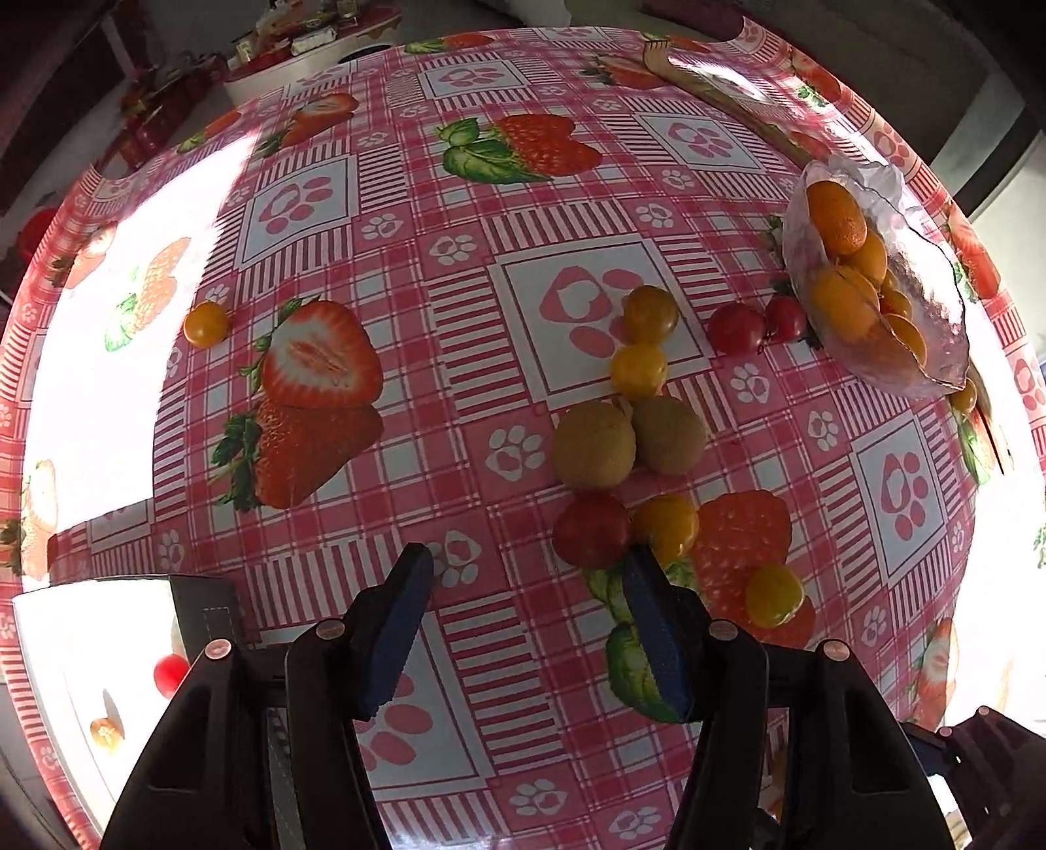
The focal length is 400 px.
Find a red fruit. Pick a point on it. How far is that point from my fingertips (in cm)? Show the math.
Where the fingertips would meet: pixel (526, 551), depth ≈ 13.1 cm
Red fruit: pixel (591, 530), depth ≈ 11.3 cm
Ahead = object depth − fingertip depth = 11.3 − 13.1 = -1.8 cm
Right of the fingertips ≈ 1.9 cm
Down from the fingertips ≈ -1.1 cm
Total distance = √(ahead² + right² + down²) = √((-1.8)² + 1.9² + (-1.1)²) = 2.8 cm
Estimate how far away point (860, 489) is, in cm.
13.3
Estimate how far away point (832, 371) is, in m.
0.148
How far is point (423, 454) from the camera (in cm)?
13.3
